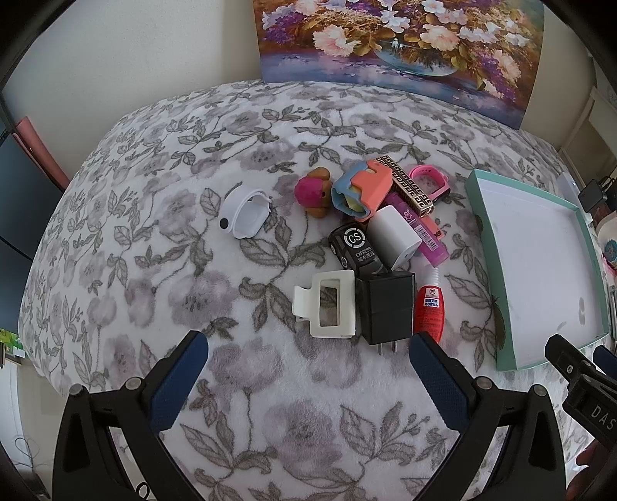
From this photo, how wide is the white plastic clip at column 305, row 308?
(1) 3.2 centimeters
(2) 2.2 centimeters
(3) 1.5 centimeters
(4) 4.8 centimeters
(4)
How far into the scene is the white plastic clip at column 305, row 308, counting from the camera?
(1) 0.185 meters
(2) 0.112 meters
(1)
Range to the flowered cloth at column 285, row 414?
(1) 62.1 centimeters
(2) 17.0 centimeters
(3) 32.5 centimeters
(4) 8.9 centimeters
(2)
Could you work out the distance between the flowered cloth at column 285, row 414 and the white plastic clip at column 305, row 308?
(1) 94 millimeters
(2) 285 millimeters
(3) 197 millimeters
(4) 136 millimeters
(1)
